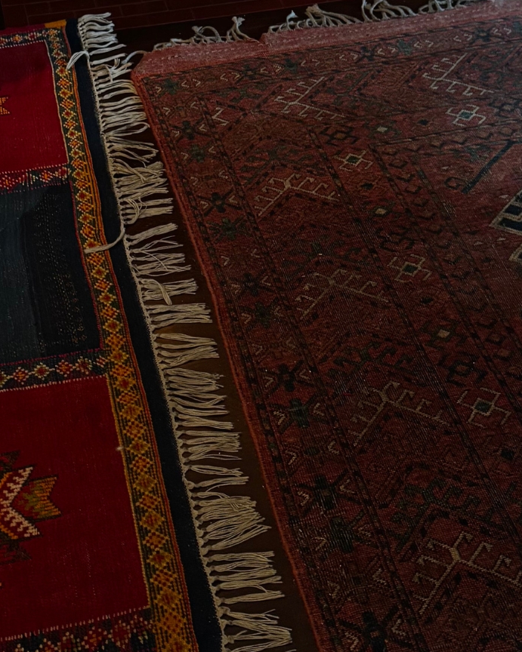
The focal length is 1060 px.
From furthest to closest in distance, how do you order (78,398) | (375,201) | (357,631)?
(375,201) > (78,398) > (357,631)

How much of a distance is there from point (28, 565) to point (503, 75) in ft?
5.59

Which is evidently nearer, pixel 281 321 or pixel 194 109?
pixel 281 321

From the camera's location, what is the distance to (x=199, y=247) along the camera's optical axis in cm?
226

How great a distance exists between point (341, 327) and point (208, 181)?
1.80ft

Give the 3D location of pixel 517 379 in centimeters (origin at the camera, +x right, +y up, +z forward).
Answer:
(48, -10, 198)

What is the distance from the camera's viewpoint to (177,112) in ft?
8.54

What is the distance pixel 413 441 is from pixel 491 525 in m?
0.21

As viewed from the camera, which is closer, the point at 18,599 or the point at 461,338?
the point at 18,599

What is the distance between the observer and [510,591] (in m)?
1.69

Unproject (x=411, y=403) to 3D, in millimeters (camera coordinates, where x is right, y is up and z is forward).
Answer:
(275, -141, 1947)

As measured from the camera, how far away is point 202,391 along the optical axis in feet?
6.56

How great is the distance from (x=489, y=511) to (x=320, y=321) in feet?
1.68

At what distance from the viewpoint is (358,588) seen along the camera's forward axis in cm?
170

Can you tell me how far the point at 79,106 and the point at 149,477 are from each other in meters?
1.16

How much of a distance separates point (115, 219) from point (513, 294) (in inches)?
34.5

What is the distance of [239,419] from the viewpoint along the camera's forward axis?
195 centimetres

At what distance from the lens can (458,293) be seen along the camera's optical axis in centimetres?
214

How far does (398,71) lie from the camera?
2.69m

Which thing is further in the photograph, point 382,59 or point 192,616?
point 382,59

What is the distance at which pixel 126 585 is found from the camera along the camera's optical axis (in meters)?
1.72

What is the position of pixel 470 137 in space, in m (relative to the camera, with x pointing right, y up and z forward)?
(0.50, 0.45, 2.49)

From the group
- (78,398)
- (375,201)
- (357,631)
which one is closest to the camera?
(357,631)
